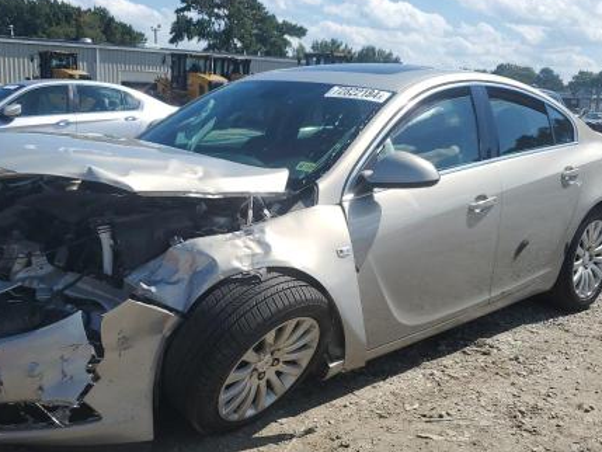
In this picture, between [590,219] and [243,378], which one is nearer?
[243,378]

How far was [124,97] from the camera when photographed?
37.7ft

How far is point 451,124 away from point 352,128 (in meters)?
0.72

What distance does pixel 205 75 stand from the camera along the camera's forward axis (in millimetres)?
28865

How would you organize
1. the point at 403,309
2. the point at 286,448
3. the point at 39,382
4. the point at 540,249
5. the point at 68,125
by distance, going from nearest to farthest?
1. the point at 39,382
2. the point at 286,448
3. the point at 403,309
4. the point at 540,249
5. the point at 68,125

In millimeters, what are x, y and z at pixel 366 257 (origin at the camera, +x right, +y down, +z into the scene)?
(317, 153, 3514)

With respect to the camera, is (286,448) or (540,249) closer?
(286,448)

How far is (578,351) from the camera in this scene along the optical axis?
4610 millimetres

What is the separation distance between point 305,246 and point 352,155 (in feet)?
2.04

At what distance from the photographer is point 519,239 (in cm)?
443

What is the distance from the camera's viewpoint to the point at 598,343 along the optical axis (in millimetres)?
4780

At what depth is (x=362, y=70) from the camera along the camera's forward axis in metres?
4.48

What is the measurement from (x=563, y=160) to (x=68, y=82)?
8274 millimetres

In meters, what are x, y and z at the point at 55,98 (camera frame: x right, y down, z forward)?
(-3.71, -1.92, 10.76)

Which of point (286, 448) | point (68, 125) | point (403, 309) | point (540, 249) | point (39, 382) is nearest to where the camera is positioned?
point (39, 382)

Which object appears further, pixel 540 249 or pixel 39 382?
pixel 540 249

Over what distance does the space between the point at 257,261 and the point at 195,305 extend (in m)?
0.33

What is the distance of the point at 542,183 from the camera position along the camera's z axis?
15.1 feet

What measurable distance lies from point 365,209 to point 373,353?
0.74m

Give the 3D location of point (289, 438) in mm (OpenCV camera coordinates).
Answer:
(-52, 977, 3290)

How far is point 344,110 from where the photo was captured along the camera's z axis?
396 centimetres

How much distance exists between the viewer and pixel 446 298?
13.2 ft

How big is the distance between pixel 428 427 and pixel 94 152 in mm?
2069
